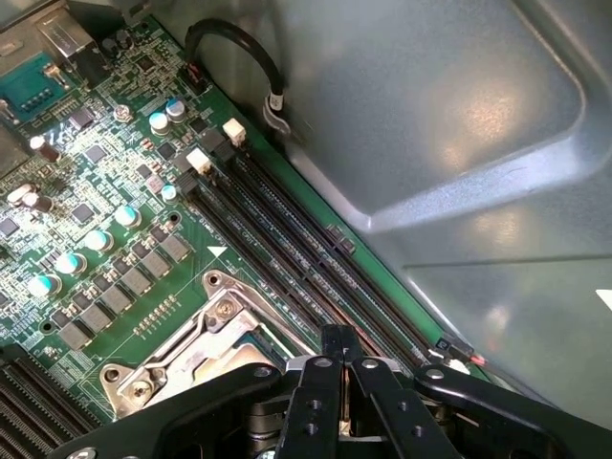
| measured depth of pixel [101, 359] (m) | 0.154 |
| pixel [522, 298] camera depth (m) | 0.118 |
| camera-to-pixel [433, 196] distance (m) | 0.121 |
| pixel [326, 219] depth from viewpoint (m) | 0.181 |
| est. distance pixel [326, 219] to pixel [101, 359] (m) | 0.114 |
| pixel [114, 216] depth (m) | 0.161 |
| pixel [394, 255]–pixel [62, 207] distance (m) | 0.145 |
